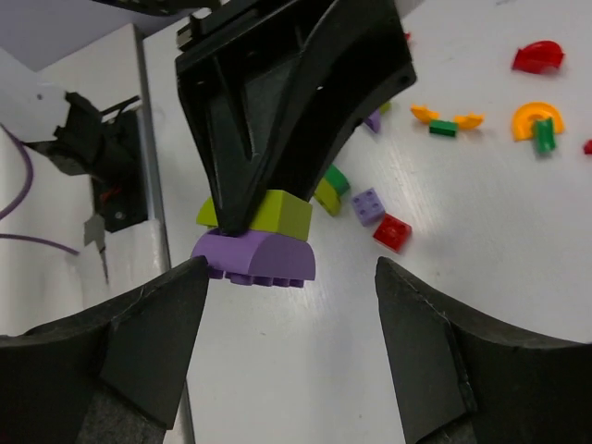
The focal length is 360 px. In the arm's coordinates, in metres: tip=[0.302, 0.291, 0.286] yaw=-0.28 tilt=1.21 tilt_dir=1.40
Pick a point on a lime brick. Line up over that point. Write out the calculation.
Lime brick: pixel (278, 215)
Where the gripper would land: (371, 312)
Error right in the picture ≈ -0.007 m
Error up in the picture ≈ 0.023 m
Picture right, in the arm's axes = (cos(yaw), sin(yaw)) = (cos(-0.28), sin(-0.28)) = (0.961, -0.276)
Picture up, in the arm's axes = (-sin(yaw), cos(yaw)) = (0.276, 0.961)
Move = error right × picture right + error up × picture up = -0.007 × (0.961, -0.276) + 0.023 × (0.276, 0.961) = (0.000, 0.024) m
Target = tip + move = (0.302, 0.291) + (0.000, 0.024) = (0.302, 0.315) m
Length of the move = √(0.000² + 0.024²) = 0.024 m
Lined up already (within 0.02 m)? 0.024 ≥ 0.02, so no
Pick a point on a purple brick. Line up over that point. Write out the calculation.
Purple brick: pixel (254, 260)
Where the gripper would land: (371, 312)
Error right in the picture ≈ -0.014 m
Error up in the picture ≈ 0.002 m
Picture right, in the arm's axes = (cos(yaw), sin(yaw)) = (cos(-0.28), sin(-0.28)) = (0.961, -0.276)
Picture up, in the arm's axes = (-sin(yaw), cos(yaw)) = (0.276, 0.961)
Move = error right × picture right + error up × picture up = -0.014 × (0.961, -0.276) + 0.002 × (0.276, 0.961) = (-0.013, 0.006) m
Target = tip + move = (0.302, 0.291) + (-0.013, 0.006) = (0.289, 0.297) m
Length of the move = √((-0.013)² + 0.006²) = 0.014 m
Lined up already (within 0.02 m)? 0.014 < 0.02, so yes
